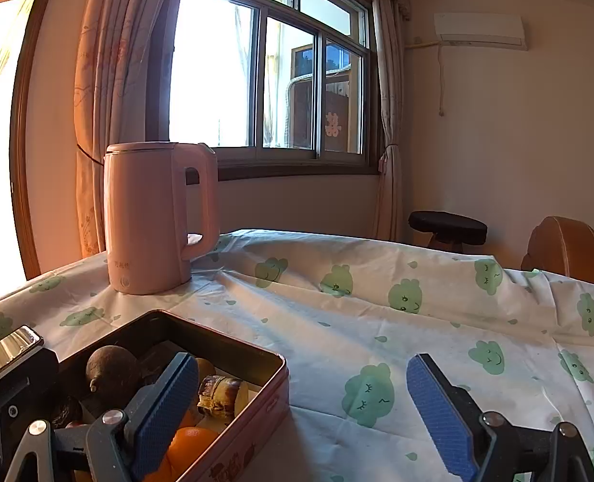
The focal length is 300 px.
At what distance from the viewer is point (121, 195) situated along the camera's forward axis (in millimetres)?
347

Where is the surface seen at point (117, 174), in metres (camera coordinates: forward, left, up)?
(0.340, 0.242, 0.097)

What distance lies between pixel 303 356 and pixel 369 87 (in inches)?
92.75

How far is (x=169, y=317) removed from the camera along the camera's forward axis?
0.25 m

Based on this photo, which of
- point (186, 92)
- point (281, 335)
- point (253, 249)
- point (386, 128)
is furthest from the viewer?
point (386, 128)

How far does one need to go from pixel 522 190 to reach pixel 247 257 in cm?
231.9

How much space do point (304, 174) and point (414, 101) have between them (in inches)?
55.96

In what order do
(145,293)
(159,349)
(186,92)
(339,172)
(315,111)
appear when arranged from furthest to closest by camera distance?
(339,172) > (315,111) > (186,92) > (145,293) > (159,349)

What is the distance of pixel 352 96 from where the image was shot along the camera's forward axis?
211.2cm

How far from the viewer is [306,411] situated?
0.19 metres

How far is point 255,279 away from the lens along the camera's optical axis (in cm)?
40.0

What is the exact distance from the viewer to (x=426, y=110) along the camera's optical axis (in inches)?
87.02

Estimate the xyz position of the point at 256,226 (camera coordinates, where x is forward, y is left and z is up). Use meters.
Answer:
(1.497, 0.204, 0.074)

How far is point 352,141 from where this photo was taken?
7.271 ft

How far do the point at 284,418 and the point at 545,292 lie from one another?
366 mm

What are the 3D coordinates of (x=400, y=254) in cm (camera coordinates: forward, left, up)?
(39.0, -14.2, -1.6)

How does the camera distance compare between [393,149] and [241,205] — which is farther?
[393,149]

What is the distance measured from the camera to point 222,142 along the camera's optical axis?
4.501 ft

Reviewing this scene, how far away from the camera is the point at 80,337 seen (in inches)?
10.30

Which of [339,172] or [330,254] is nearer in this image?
[330,254]

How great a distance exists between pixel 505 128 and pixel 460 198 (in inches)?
28.94

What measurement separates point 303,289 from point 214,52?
1364mm
